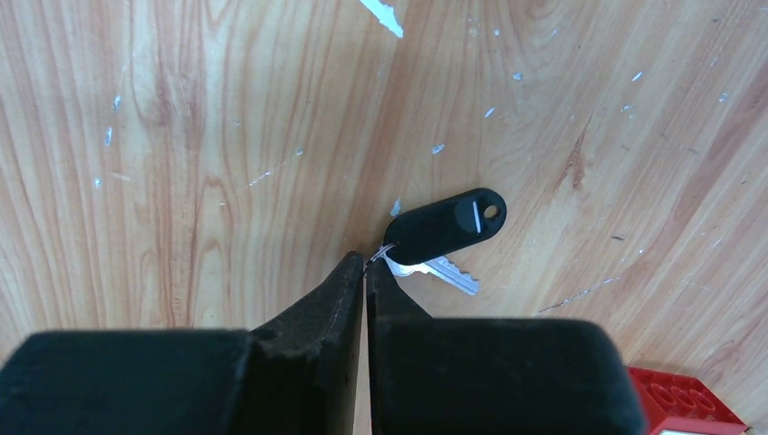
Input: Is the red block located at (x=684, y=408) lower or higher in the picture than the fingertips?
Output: lower
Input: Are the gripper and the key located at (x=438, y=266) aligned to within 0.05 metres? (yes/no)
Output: yes
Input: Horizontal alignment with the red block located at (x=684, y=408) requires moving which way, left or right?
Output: right
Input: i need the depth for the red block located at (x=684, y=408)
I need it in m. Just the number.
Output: 0.205
